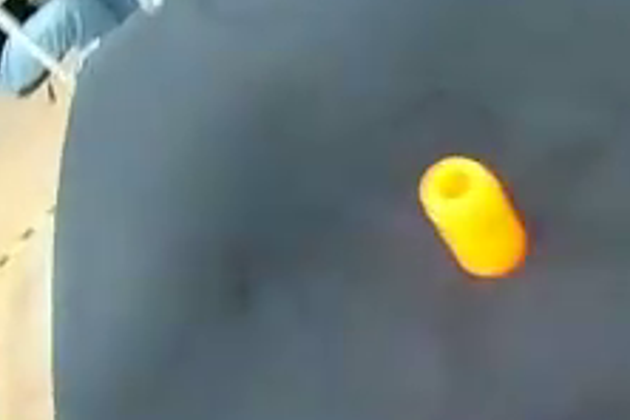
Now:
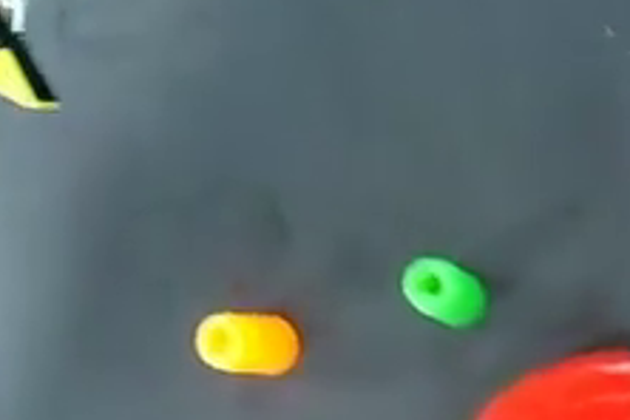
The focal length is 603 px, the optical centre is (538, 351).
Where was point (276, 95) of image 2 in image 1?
[480, 19]
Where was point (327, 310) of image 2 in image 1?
[566, 196]
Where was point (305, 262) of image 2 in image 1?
[533, 153]
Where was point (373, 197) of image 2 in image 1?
[609, 90]
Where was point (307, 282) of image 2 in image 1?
[538, 171]
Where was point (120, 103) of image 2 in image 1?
[281, 49]
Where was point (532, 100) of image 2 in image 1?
out of view
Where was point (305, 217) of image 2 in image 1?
[529, 112]
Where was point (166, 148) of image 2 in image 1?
[343, 75]
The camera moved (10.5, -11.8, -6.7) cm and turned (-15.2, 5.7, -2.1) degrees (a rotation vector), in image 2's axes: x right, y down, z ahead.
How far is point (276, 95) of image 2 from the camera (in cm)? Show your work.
Match in image 1: (480, 19)
Lens distortion: too large to triangulate
Estimated depth ≈ 31.7 cm
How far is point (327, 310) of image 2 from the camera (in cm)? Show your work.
Match in image 1: (566, 196)
Lens distortion: too large to triangulate
Estimated depth ≈ 31.1 cm
